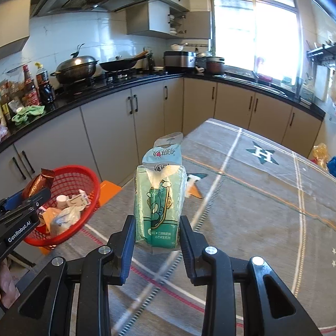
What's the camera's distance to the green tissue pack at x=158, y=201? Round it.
12 cm
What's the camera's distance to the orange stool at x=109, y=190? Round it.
50 cm
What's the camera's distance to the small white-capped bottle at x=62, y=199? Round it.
32 cm
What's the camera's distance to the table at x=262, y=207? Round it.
25 cm
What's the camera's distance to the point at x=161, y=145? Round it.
16 cm
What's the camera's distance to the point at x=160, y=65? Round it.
169 cm
